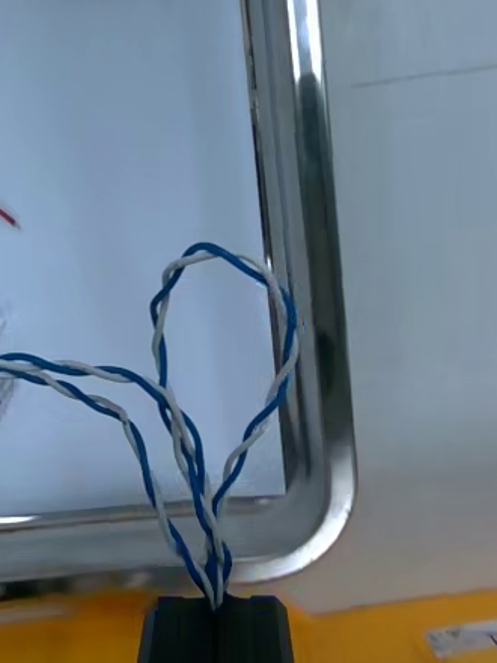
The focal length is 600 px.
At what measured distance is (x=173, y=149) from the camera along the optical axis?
0.232 meters

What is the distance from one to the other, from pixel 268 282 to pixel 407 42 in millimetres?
108

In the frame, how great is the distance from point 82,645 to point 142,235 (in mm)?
162

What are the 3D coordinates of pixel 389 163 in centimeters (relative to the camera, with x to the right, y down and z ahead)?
(5.6, -6.7, 24.0)

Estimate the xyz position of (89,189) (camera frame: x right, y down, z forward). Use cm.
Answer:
(-6.3, -5.6, 23.2)

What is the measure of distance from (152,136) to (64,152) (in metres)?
0.036

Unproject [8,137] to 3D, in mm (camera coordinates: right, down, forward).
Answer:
(-94, -76, 227)

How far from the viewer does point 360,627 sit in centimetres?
23.8

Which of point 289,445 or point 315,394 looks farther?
point 289,445

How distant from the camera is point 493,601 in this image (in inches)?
10.09

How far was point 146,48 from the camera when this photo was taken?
22.5 centimetres

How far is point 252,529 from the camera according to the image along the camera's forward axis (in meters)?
0.242

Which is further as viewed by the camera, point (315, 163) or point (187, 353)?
point (187, 353)

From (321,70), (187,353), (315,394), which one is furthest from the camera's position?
(187,353)

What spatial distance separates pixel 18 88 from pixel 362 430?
19.6 centimetres

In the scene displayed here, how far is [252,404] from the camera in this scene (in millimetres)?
249

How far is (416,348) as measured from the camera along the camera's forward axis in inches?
9.93

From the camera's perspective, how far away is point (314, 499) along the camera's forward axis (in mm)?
236

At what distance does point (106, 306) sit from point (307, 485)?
110mm

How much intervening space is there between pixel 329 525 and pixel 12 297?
0.503 ft

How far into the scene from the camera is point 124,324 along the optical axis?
241 millimetres

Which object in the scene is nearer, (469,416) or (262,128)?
(262,128)

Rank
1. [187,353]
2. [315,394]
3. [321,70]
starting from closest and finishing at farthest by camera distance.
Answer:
1. [321,70]
2. [315,394]
3. [187,353]
